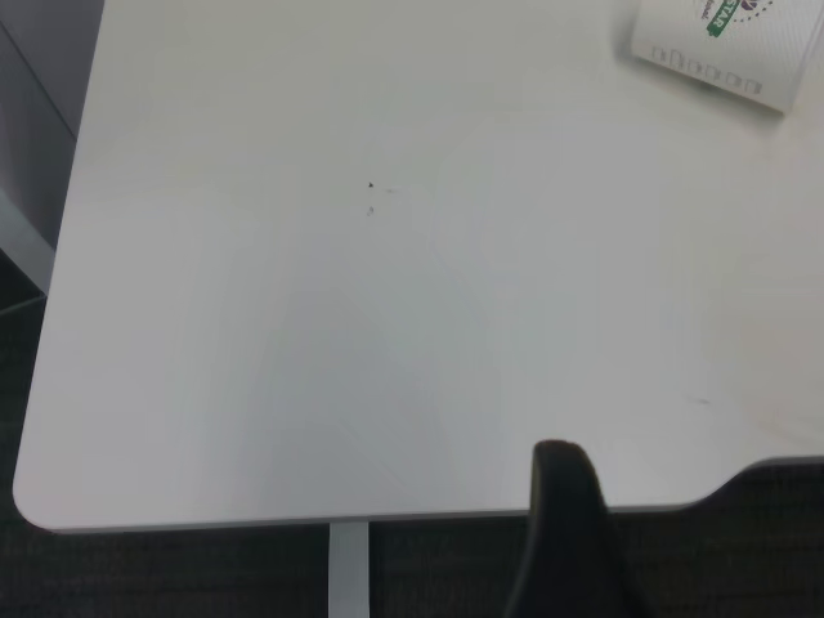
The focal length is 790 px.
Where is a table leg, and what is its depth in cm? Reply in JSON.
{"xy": [348, 537], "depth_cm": 136.6}
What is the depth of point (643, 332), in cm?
51.4
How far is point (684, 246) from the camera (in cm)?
54.0
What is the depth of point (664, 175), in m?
0.565
